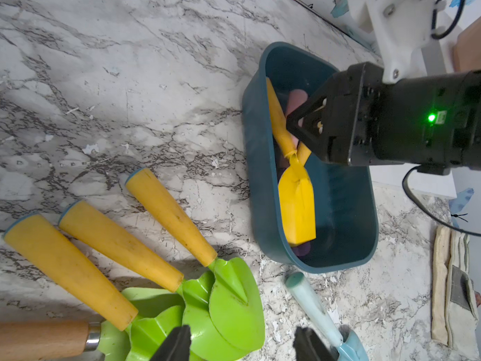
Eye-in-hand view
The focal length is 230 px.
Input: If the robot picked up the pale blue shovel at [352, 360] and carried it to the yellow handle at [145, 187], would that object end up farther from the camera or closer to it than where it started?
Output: closer
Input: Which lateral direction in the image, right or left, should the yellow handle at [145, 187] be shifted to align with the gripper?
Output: right
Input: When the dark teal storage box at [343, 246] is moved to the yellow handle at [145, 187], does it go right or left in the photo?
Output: left
